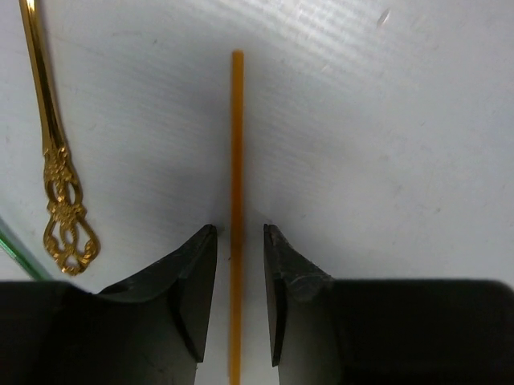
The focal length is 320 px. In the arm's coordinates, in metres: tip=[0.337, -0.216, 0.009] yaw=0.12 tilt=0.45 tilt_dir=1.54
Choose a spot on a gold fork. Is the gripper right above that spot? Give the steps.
Gold fork: pixel (63, 188)
Where the gripper would land: (239, 230)
Error right in the image: about -0.076 m
Error up in the image: about 0.023 m
Image right, in the arm's axes = (cos(yaw), sin(yaw)) = (cos(0.12), sin(0.12)) = (0.993, 0.120)
Image up, in the arm's axes = (-sin(yaw), cos(yaw)) = (-0.120, 0.993)
Move = error right * image right + error up * image up = -0.076 * (0.993, 0.120) + 0.023 * (-0.120, 0.993) = (-0.078, 0.014) m
Target = tip + move = (0.337, -0.216) + (-0.078, 0.014) = (0.259, -0.202) m
Length of the move = sqrt((-0.078)^2 + 0.014^2) = 0.079 m
Lined up (within 0.02 m)? 0.079 >= 0.02, so no
